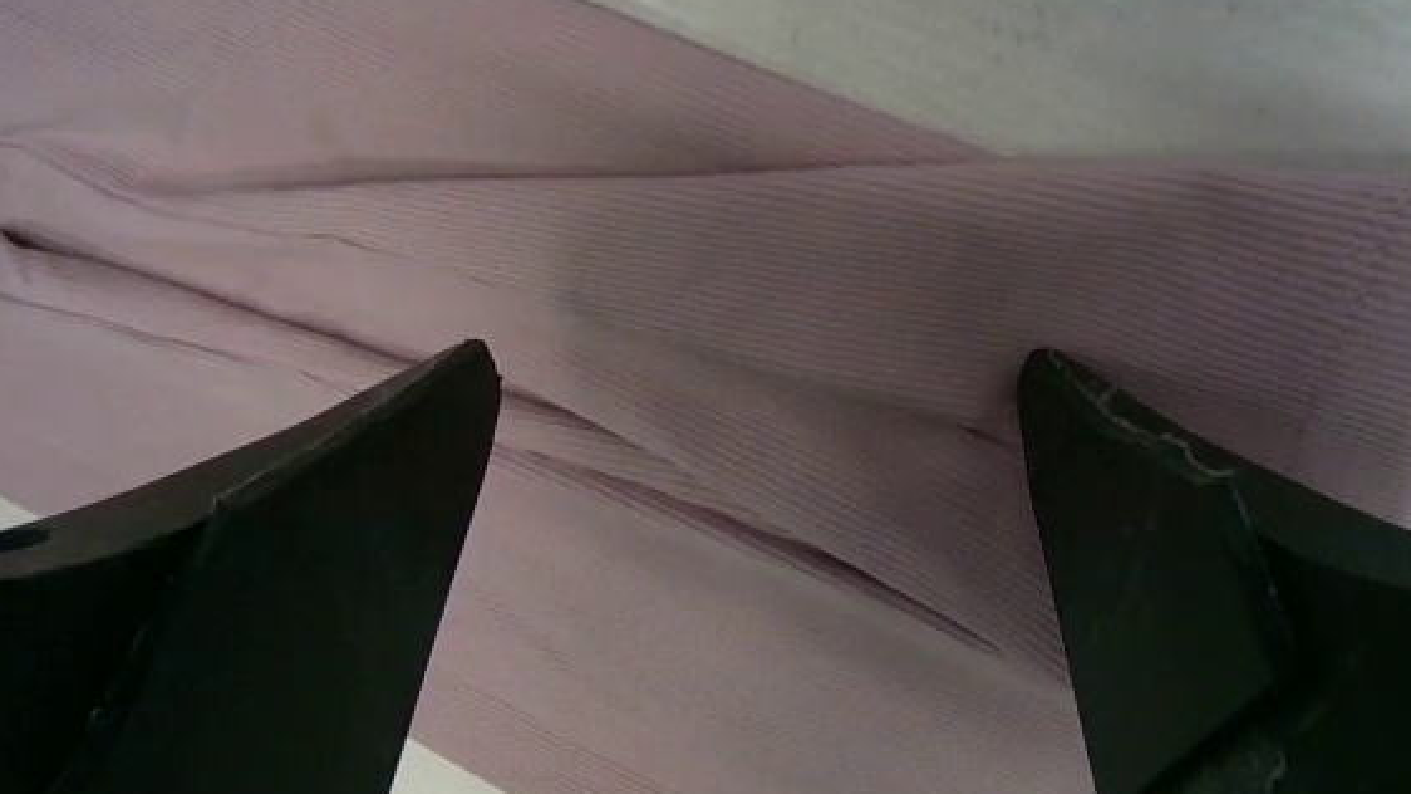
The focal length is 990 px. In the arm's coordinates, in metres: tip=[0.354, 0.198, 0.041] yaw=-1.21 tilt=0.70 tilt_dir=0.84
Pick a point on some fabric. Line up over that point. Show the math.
Fabric: at (307, 149)
Where the gripper would land: (791, 342)
Offset right in the picture: about -0.108 m
Offset up in the picture: about 0.025 m
Picture right, in the arm's axes = (cos(yaw), sin(yaw)) = (cos(-1.21), sin(-1.21)) = (0.353, -0.936)
Picture up, in the arm's axes = (-sin(yaw), cos(yaw)) = (0.936, 0.353)
Move = offset right * picture right + offset up * picture up = -0.108 * (0.353, -0.936) + 0.025 * (0.936, 0.353) = (-0.015, 0.110) m
New position = tip + move = (0.354, 0.198) + (-0.015, 0.110) = (0.339, 0.308) m
Length of the move = sqrt((-0.015)^2 + 0.110^2) = 0.111 m
Lined up already (within 0.02 m)? 0.111 >= 0.02, so no
